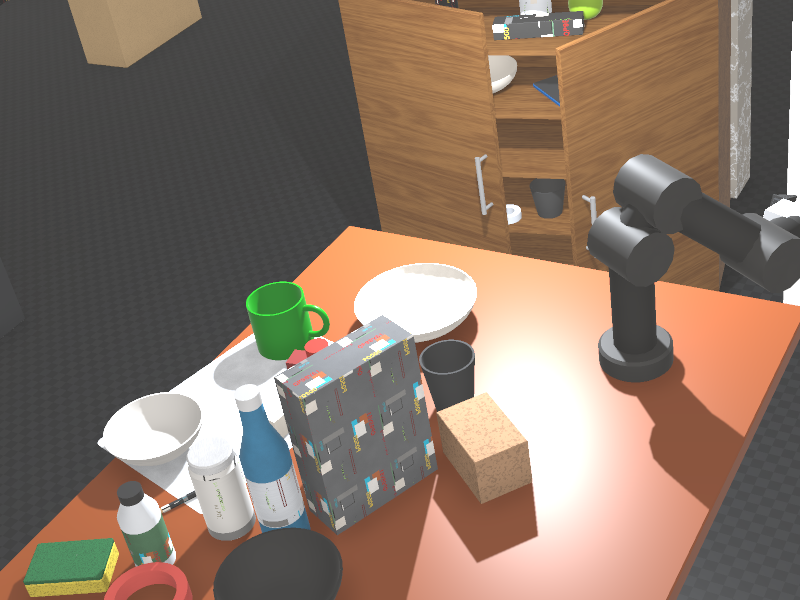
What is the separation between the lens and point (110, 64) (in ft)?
15.479

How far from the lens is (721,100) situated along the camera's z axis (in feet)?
8.888

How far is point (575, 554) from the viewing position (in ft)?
4.695

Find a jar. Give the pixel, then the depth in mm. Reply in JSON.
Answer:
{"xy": [220, 488], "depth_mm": 1480}

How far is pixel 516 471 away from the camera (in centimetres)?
151.8

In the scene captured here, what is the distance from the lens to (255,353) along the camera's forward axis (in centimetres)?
185.8

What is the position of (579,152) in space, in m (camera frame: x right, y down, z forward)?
(0.362, -0.297, 2.447)

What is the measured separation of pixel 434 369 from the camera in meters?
1.675

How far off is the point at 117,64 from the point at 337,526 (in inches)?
139.90

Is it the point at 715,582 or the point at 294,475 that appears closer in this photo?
the point at 294,475

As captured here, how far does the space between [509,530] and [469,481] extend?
3.52 inches

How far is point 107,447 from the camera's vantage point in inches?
65.34

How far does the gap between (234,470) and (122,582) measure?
0.190m

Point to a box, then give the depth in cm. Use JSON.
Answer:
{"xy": [358, 422], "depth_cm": 146.0}

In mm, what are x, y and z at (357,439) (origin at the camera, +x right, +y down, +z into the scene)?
(-52, 169, 1471)

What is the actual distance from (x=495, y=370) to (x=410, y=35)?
1164 millimetres

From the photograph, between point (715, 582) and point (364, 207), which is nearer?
point (715, 582)

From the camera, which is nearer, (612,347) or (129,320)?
(612,347)

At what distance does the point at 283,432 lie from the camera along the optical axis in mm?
1684
